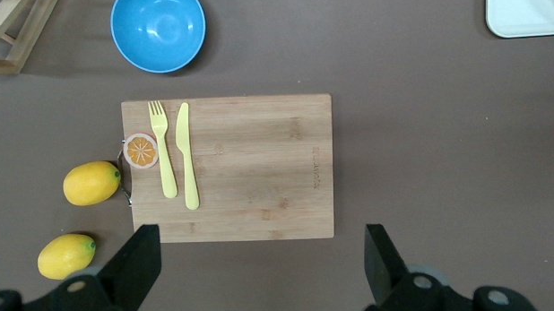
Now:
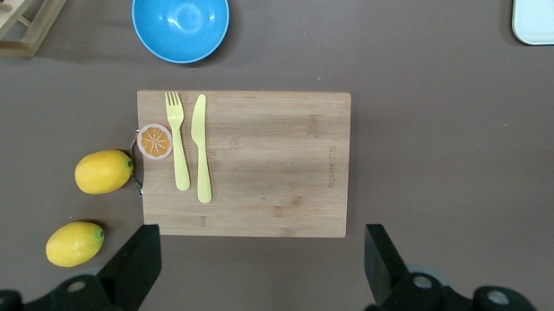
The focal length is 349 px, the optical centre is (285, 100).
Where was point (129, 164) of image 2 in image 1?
[116, 174]
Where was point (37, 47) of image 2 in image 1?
[22, 64]
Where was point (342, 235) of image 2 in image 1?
[331, 235]
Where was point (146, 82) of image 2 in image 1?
[129, 93]
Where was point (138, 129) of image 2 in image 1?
[124, 139]
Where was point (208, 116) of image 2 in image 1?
[191, 123]
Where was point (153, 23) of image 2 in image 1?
[133, 35]
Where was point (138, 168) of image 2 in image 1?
[126, 179]
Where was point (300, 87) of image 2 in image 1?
[281, 90]
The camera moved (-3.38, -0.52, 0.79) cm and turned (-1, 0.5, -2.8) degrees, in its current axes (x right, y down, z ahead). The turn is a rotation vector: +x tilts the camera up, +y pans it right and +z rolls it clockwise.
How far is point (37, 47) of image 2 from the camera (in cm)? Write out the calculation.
Same point in image 1: (22, 64)
Lens distortion: small
Without the rotation = (22, 64) rotated by (1, -0.5, 2.8) degrees = (19, 45)
Parallax in x = 19 - 37 = -18 px
Pixels from centre = 19 - 285 = -266 px
Depth = (focal length × move right - pixels from centre × move ahead) / parallax = (349 × (-3.38) - (-266) × 0.79) / (-18) = (-1179.62 - (-210.14)) / (-18) = -969.48 / (-18) = 53.9 cm
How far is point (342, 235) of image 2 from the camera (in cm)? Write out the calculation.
Same point in image 1: (331, 235)
Lens distortion: small
Without the rotation = (331, 235) rotated by (1, -0.5, 2.8) degrees = (321, 230)
Parallax in x = 321 - 342 = -21 px
Pixels from centre = 321 - 285 = 36 px
Depth = (focal length × move right - pixels from centre × move ahead) / parallax = (349 × (-3.38) - 36 × 0.79) / (-21) = (-1179.62 - 28.44) / (-21) = -1208.06 / (-21) = 57.5 cm
